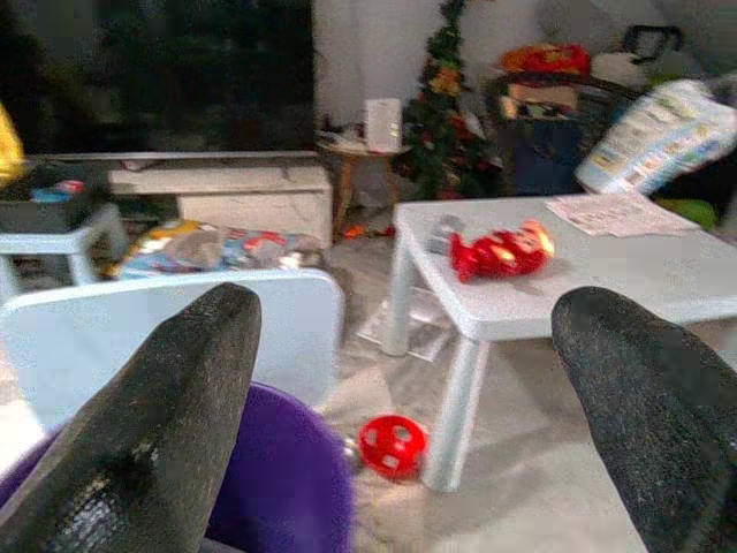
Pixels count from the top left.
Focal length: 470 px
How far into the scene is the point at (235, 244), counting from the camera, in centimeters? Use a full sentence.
From the viewpoint of this photo, the point at (235, 244) is 148.8 cm away.

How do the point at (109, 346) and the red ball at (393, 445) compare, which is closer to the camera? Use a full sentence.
Of the red ball at (393, 445) and the point at (109, 346), the one nearer the lens is the point at (109, 346).

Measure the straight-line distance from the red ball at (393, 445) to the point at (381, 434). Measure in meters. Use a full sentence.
Measured point to point, the red ball at (393, 445) and the point at (381, 434) are 0.034 m apart.

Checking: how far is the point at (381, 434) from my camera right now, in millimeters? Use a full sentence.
The point at (381, 434) sits 1070 mm from the camera.

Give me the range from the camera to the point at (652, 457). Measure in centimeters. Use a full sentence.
From the viewpoint of this photo, the point at (652, 457) is 6.9 cm away.

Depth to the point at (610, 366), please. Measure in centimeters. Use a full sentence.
Measured from the camera, the point at (610, 366) is 8.0 cm away.

